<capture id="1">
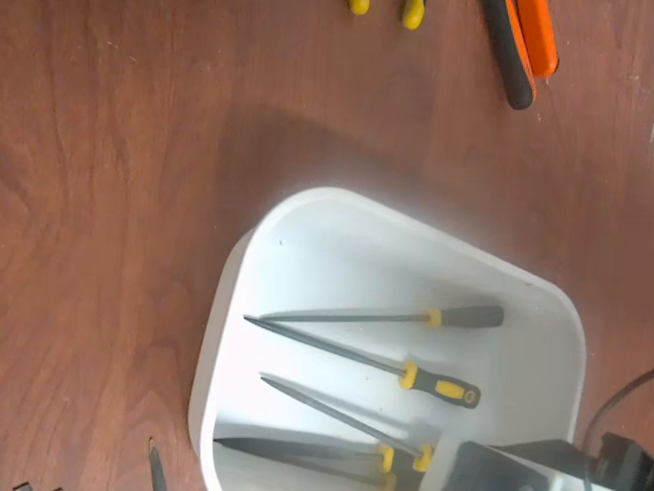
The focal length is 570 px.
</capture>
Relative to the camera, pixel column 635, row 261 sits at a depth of 50.7 cm.
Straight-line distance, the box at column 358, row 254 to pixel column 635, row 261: 29.3 cm.
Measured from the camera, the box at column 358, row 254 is 35.7 cm away.
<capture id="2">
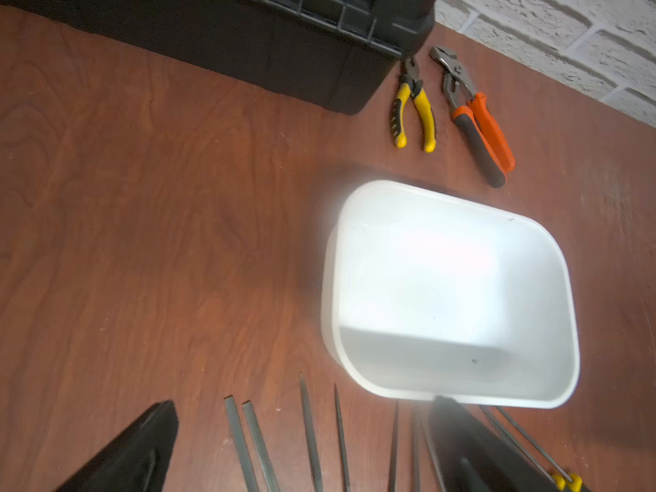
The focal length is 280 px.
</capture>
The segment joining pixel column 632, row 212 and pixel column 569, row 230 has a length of 15.6 cm.
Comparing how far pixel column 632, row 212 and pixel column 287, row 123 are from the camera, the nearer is pixel column 287, row 123.
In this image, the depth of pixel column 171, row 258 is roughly 23.3 cm.
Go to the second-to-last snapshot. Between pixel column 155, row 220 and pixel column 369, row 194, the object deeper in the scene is pixel column 369, row 194.
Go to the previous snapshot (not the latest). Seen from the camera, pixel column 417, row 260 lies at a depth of 36.0 cm.
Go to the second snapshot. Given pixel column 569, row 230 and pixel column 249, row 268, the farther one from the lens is pixel column 569, row 230.
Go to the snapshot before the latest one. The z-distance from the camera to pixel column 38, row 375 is 27.2 cm.
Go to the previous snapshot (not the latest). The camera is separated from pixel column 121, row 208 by 29.7 cm.
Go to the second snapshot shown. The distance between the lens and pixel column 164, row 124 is 26.0 cm.
